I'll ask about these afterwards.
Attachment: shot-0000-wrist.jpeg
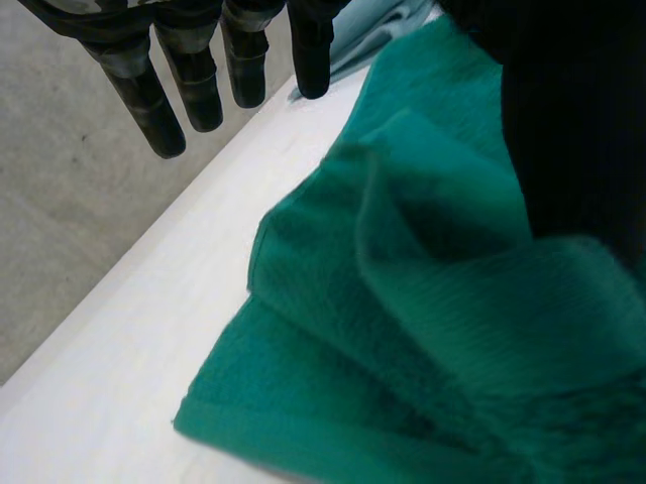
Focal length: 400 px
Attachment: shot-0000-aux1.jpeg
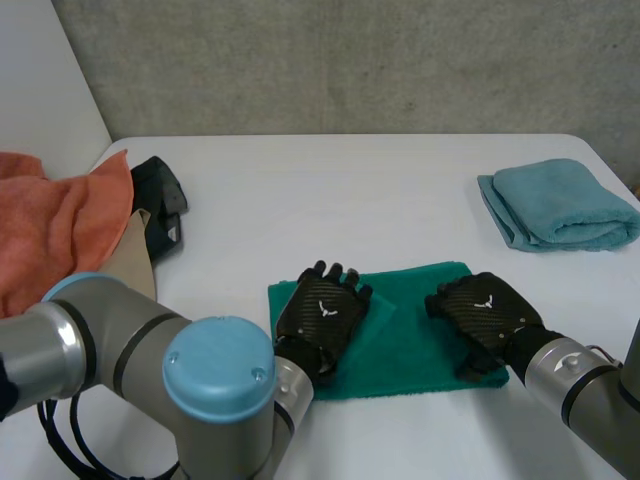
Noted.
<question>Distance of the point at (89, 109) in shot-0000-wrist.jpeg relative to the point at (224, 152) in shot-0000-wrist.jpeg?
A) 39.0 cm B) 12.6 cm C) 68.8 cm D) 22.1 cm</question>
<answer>D) 22.1 cm</answer>
